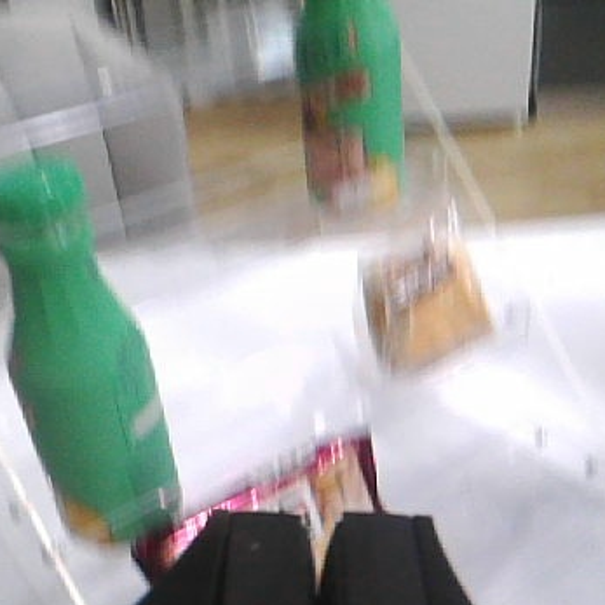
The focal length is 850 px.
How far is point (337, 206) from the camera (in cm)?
54.6
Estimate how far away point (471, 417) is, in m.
0.687
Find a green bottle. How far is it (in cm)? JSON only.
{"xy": [82, 373], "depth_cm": 39.1}
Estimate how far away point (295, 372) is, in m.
0.763
